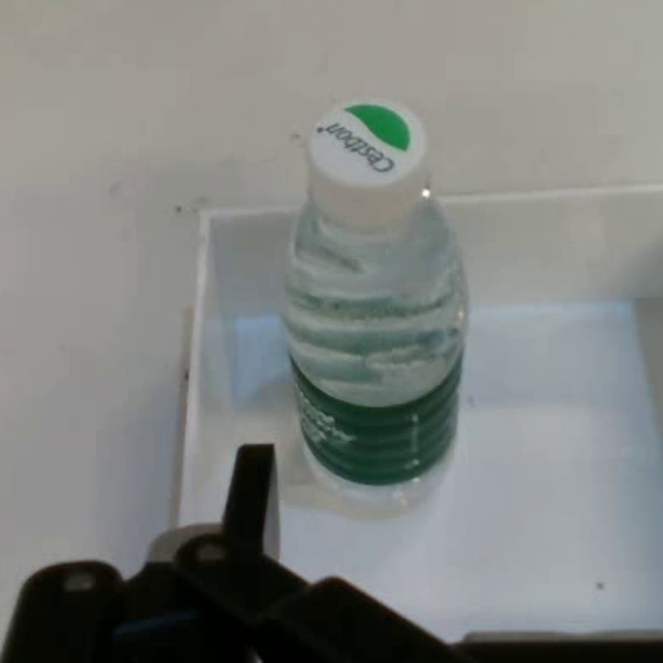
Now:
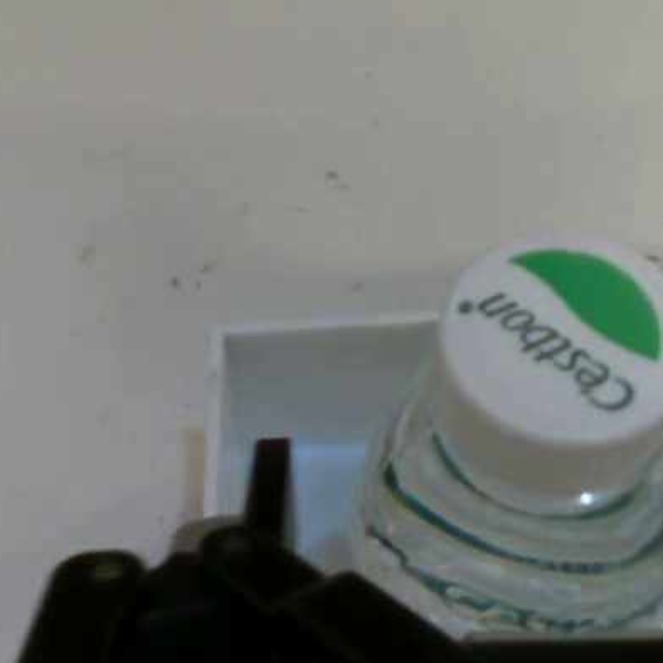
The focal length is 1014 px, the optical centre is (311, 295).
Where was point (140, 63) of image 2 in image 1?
[155, 54]
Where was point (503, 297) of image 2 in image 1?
[338, 125]
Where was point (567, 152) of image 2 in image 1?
[467, 121]
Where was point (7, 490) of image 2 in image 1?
[56, 345]
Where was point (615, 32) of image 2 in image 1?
[508, 36]
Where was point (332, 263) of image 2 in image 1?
[292, 196]
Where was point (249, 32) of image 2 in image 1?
[238, 33]
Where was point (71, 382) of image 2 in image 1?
[101, 276]
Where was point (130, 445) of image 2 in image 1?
[143, 317]
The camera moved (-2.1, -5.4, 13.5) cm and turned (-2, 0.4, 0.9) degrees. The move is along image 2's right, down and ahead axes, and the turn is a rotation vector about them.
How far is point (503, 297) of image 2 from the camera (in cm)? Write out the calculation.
Same point in image 1: (338, 125)
Lens distortion: small
With the camera's turn undone = (338, 125) rotated by (2, -0.4, -0.9) degrees = (328, 88)
Disparity in y = 88 - 297 = -209 px
Pixels from centre = 88 - 295 = -207 px
Depth = (focal length * move down - pixels from centre * move ahead) / disparity = (1014 * (-5.4) - (-207) * 13.5) / (-209) = (-5475.6 - (-2794.5)) / (-209) = -2681.1 / (-209) = 12.8 cm
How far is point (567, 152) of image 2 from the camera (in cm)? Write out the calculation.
Same point in image 1: (467, 121)
Lens distortion: small
With the camera's turn undone = (467, 121) rotated by (2, -0.4, -0.9) degrees = (458, 82)
Disparity in x = 458 - 567 = -109 px
Pixels from centre = 458 - 311 = 147 px
Depth = (focal length * move right - pixels from centre * move ahead) / disparity = (1014 * (-2.1) - 147 * 13.5) / (-109) = (-2129.4 - 1984.5) / (-109) = -4113.9 / (-109) = 37.7 cm
